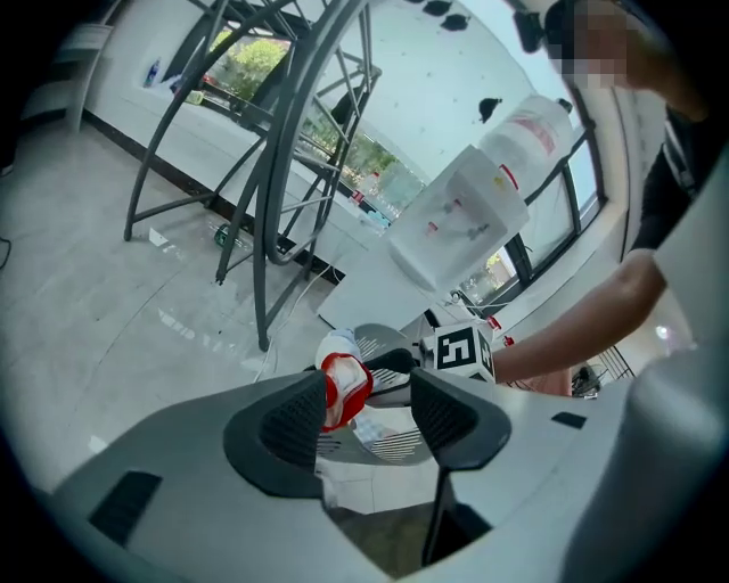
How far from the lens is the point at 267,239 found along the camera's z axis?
27.7 cm

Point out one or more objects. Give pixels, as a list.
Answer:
- red-collared garment [343,385]

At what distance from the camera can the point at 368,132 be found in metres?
0.781

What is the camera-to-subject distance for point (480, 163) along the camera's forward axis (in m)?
0.371

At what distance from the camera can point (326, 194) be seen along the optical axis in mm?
609

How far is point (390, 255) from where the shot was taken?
0.537 meters

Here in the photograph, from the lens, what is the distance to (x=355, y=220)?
0.754 meters

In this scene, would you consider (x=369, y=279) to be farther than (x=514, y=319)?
No

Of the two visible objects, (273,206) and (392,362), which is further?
(392,362)

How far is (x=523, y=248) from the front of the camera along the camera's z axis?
46.62 inches

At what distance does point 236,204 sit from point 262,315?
2.153 ft

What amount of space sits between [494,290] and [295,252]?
1.939m

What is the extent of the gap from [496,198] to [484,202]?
0.123 ft

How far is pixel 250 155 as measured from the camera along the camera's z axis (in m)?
0.514

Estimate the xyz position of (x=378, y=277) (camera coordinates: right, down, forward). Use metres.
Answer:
(0.032, -0.038, 0.578)

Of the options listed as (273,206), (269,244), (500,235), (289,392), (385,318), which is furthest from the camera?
(385,318)

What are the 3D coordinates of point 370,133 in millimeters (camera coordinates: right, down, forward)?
(8, -887, 785)

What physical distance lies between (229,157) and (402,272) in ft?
2.943
